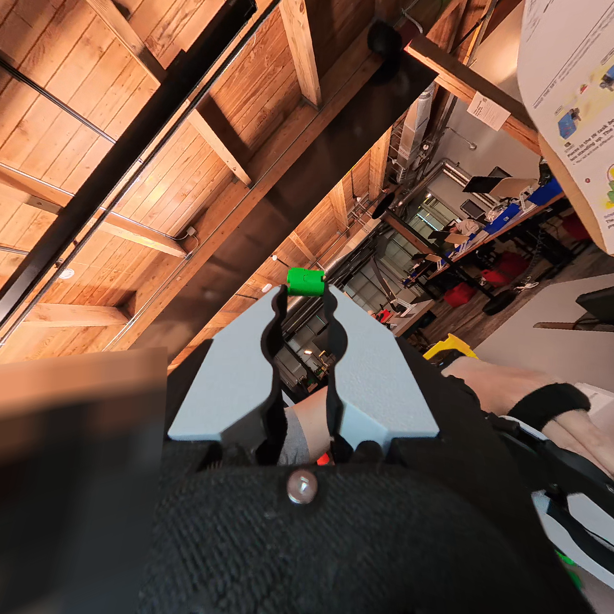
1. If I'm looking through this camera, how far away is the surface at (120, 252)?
293 cm
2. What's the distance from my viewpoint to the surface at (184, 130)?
245 cm
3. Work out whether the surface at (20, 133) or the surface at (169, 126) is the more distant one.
The surface at (169, 126)
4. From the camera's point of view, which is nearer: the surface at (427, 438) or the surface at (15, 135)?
The surface at (427, 438)
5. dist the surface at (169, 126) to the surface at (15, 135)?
102 cm
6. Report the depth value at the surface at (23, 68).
153 cm
